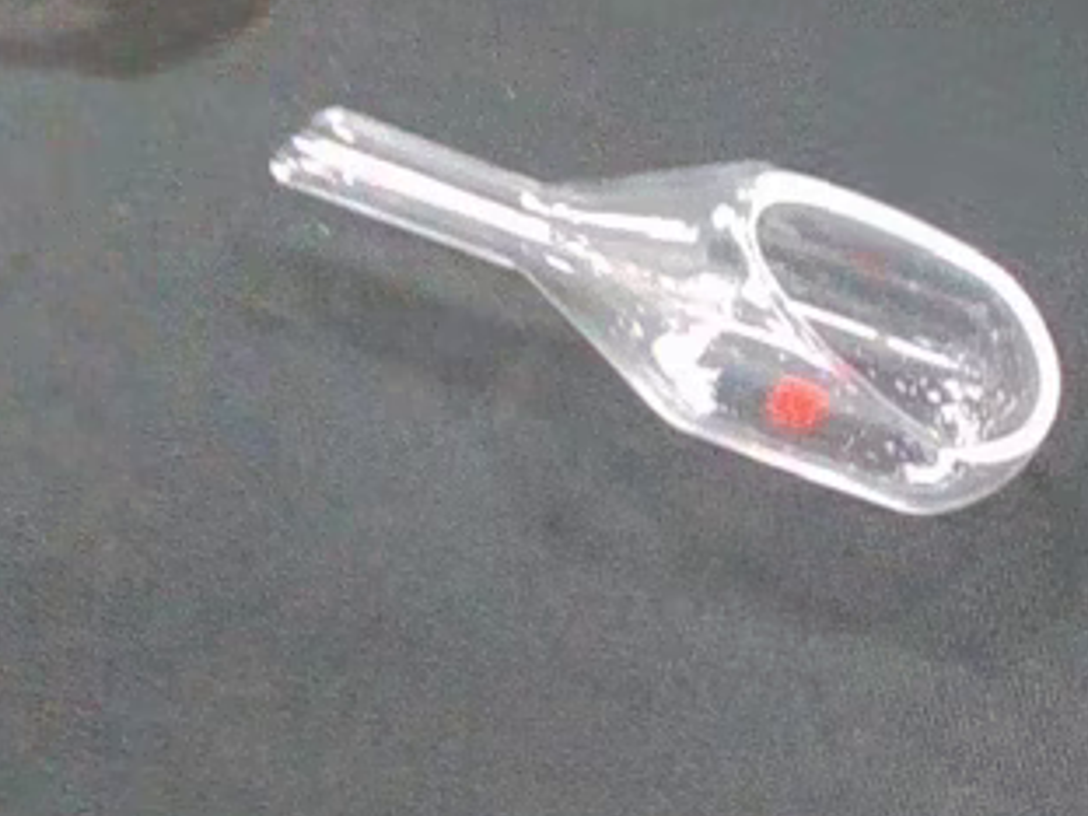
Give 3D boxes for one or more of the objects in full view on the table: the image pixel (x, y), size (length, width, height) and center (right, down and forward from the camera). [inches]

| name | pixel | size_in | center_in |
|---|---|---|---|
| clear glass scoop | [806, 327] | [4.2, 1.2, 1.0] | [0.6, -0.7, 11.3] |

